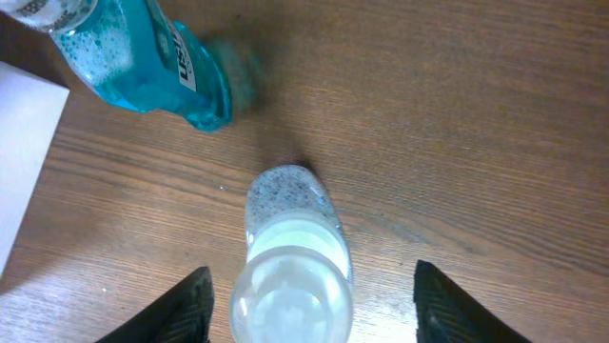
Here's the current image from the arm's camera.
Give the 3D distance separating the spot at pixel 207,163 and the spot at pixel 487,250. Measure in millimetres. 234 millimetres
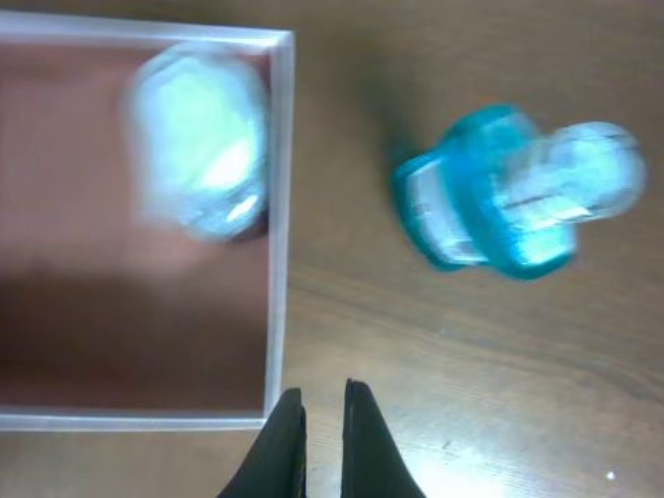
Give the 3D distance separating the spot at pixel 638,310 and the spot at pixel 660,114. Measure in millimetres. 144 millimetres
